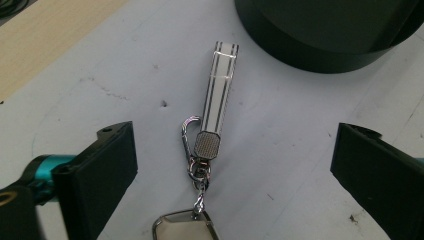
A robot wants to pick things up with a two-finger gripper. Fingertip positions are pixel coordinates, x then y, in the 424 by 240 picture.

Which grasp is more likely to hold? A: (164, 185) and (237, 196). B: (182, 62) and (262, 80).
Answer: B

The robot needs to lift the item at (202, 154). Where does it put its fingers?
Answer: [[189, 103], [240, 115]]

